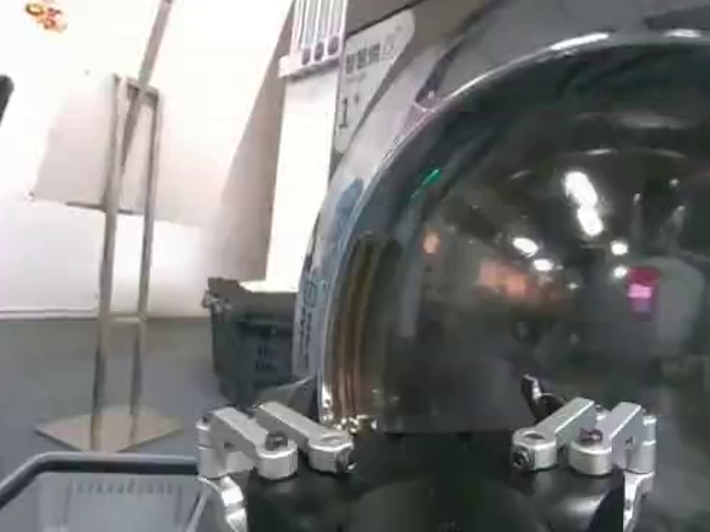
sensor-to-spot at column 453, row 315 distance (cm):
44.0
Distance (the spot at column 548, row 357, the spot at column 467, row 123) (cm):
20.2
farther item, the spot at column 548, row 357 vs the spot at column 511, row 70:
spot at column 548, row 357
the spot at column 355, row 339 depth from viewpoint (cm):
46.6
